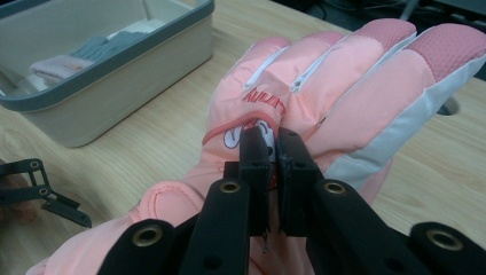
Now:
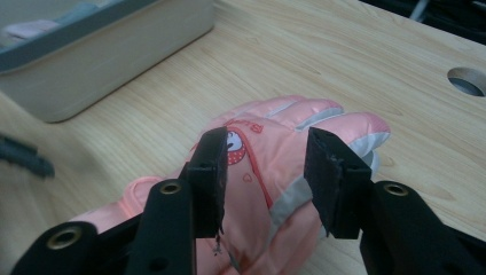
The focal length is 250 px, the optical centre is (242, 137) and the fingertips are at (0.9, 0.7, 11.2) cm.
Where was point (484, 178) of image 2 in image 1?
[447, 187]
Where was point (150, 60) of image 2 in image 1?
[158, 88]
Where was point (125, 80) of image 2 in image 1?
[136, 107]
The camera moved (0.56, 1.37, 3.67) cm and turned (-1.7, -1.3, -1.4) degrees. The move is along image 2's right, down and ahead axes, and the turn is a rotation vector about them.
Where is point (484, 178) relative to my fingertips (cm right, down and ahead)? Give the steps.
Same point in image 1: (447, 187)
Lens distortion: small
With the camera's turn undone = (447, 187) rotated by (1.7, 1.3, 1.4) degrees = (454, 185)
Parallax in x = 454 - 484 = -30 px
Pixels from centre = 454 - 242 = 212 px
Depth = (focal length * move right - pixels from centre * move ahead) / parallax = (250 * 0.56 - 212 * 3.67) / (-30) = (140 - 778.04) / (-30) = -638.04 / (-30) = 21.3 cm
Right of the camera ≈ 20.8 cm
Down from the camera ≈ 3.5 cm
From the fingertips = (right, down, depth) - fingertips = (20.8, 3.5, 21.3) - (0.9, 0.7, 11.2) = (19.9, 2.8, 10.1) cm
Is that point where the fingertips would close? no
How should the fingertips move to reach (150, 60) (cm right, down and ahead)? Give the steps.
Same point in image 1: (158, 88)
Lens distortion: small
With the camera's turn undone = (158, 88) rotated by (1.7, 1.3, 1.4) degrees = (165, 79)
Parallax in y = 79 - 60 = 19 px
Pixels from centre = 79 - 137 = -58 px
Depth = (focal length * move down - pixels from centre * move ahead) / parallax = (250 * 1.37 - (-58) * 3.67) / 19 = (342.5 - (-212.86)) / 19 = 555.36 / 19 = 29.2 cm
Right of the camera = (x - centre x) * depth / focal length = (150 - 242) * 29.2 / 250 = -10.7 cm
Down from the camera = (y - centre y) * depth / focal length = (60 - 137) * 29.2 / 250 = -9.0 cm
From the fingertips = (right, down, depth) - fingertips = (-10.7, -9.0, 29.2) - (0.9, 0.7, 11.2) = (-11.6, -9.7, 18.0) cm
Is that point where the fingertips would close? no
